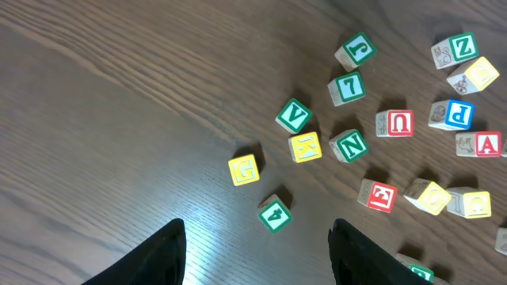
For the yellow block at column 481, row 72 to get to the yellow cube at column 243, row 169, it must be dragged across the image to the left.
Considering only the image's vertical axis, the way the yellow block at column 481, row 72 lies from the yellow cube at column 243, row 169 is up.
